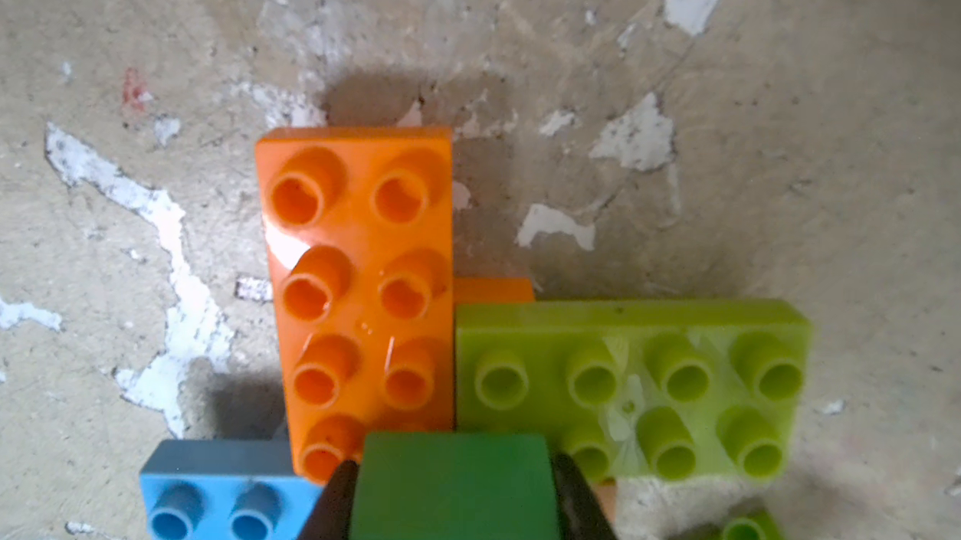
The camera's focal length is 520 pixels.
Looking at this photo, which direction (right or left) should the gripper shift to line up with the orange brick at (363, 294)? left
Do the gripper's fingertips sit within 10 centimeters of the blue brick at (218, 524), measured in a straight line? Yes.
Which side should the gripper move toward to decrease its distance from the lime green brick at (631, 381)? right
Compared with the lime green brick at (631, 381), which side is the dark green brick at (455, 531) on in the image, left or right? left
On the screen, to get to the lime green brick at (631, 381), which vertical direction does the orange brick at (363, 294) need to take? down
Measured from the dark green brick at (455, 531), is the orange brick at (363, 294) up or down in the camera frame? up
